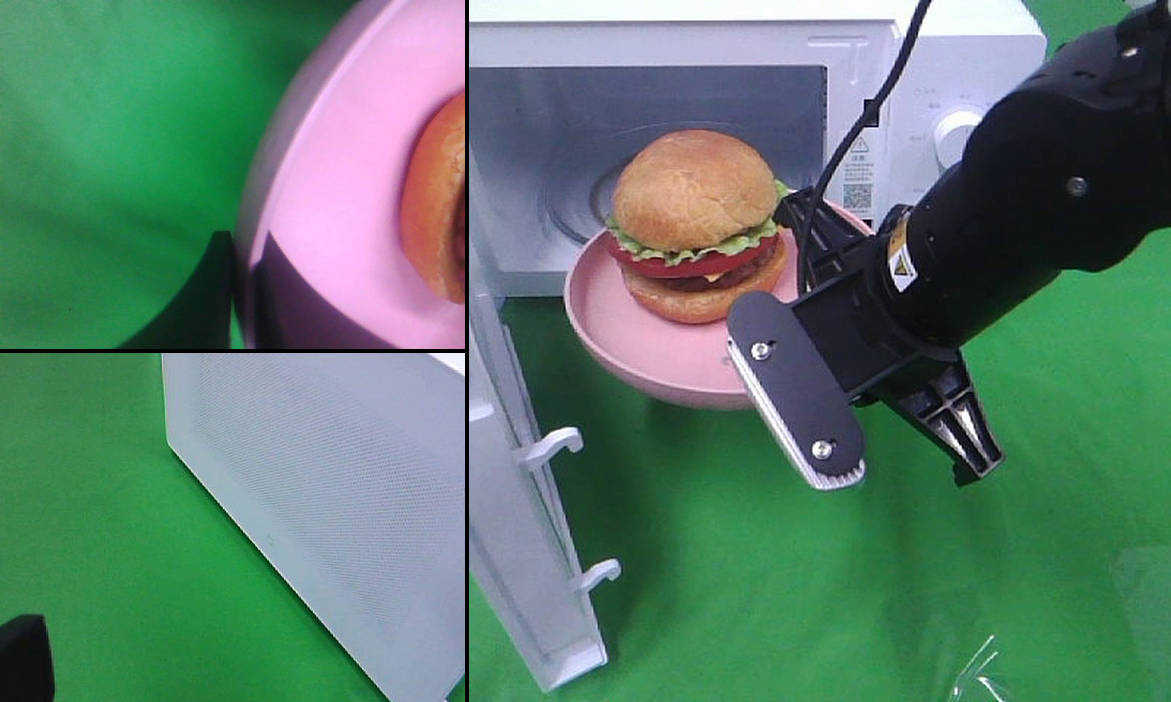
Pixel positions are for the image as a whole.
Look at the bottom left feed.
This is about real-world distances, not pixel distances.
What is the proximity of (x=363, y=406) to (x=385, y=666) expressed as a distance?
0.178 metres

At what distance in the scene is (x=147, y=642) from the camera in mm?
406

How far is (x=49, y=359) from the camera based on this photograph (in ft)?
2.084

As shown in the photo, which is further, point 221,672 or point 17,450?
point 17,450

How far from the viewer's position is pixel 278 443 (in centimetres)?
33.9

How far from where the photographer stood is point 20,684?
109mm

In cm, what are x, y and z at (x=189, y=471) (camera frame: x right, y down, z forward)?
(-4.3, -5.5, 52.2)

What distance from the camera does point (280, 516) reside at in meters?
0.379

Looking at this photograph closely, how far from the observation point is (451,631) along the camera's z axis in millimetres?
269

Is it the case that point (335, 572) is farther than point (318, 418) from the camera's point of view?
Yes

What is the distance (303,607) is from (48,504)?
247mm

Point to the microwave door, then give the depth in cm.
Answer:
[353, 485], 28.8 cm

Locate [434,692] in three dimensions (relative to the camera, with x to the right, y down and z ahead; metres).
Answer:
(0.118, 0.097, 0.307)

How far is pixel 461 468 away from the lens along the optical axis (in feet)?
0.717

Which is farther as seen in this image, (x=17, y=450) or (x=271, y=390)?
(x=17, y=450)

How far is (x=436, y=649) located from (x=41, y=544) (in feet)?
1.083

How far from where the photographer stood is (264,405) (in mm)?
333

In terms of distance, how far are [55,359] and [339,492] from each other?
1.524 ft
